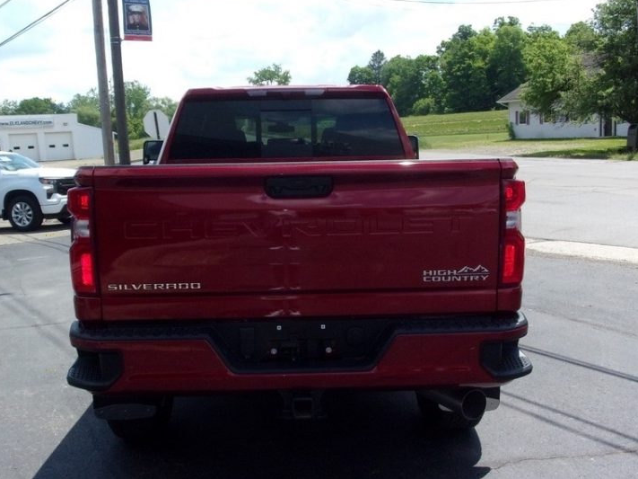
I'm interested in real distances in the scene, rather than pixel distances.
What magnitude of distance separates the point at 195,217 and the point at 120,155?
16936 mm

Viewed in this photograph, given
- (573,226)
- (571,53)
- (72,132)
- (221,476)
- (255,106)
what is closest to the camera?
(221,476)

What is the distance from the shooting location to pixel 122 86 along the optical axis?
60.7 feet

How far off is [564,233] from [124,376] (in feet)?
32.2

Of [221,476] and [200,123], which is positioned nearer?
[221,476]

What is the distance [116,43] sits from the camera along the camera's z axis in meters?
18.2

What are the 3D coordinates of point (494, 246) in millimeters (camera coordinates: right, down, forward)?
(806, 33, 3286)

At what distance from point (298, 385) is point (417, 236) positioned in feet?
2.86

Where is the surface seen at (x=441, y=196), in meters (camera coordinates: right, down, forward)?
(0.55, -0.19, 3.23)

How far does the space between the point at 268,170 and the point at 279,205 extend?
17cm

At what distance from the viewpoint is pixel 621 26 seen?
3528 cm

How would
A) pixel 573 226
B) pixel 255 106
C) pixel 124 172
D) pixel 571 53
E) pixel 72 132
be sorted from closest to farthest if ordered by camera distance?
pixel 124 172, pixel 255 106, pixel 573 226, pixel 571 53, pixel 72 132

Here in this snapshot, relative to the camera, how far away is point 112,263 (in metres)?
3.21

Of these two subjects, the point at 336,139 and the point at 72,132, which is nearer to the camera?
the point at 336,139

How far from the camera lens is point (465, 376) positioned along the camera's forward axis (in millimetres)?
3294

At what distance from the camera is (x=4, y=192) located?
15.9 m

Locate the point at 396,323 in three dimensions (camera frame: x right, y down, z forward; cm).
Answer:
(36, 39, 331)

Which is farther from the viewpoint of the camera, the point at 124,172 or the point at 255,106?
the point at 255,106

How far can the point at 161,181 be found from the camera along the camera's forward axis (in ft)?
10.4

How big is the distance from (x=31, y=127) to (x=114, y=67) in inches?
2411

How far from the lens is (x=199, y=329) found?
3.24 metres

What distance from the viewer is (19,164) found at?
16.8 m

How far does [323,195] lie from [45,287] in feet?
23.0
